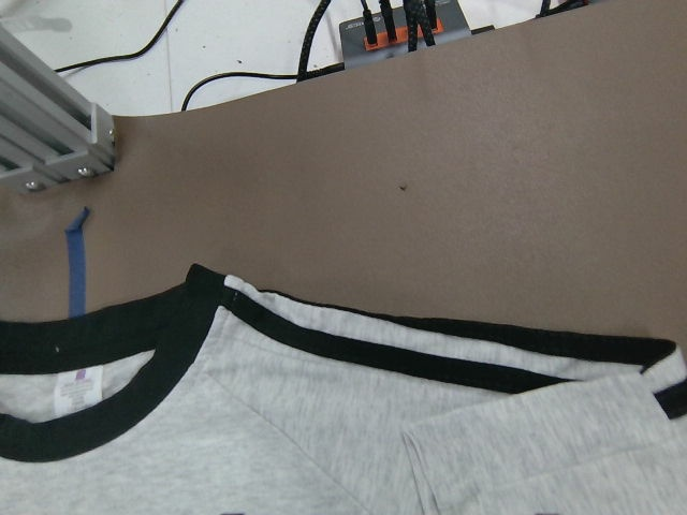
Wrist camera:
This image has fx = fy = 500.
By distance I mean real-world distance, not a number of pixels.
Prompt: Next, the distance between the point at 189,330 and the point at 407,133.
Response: about 15.3 cm

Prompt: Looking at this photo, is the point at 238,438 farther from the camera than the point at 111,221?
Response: no

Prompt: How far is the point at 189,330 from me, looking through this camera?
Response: about 25.2 cm

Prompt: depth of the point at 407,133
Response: about 26.6 cm

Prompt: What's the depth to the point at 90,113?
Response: about 27.2 cm

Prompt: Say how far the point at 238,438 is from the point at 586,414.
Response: about 15.3 cm

